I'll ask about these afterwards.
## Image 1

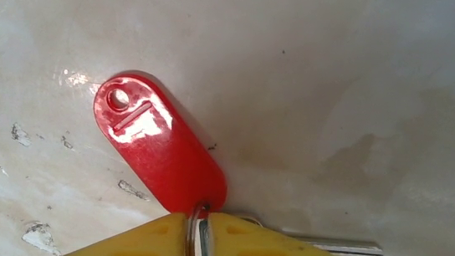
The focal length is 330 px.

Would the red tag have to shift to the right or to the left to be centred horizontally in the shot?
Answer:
right
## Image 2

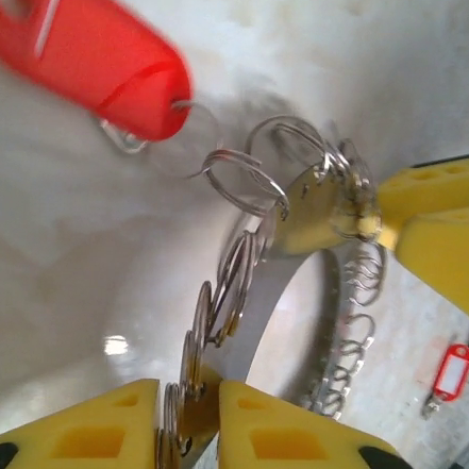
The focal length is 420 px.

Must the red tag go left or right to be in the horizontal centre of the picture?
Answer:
left
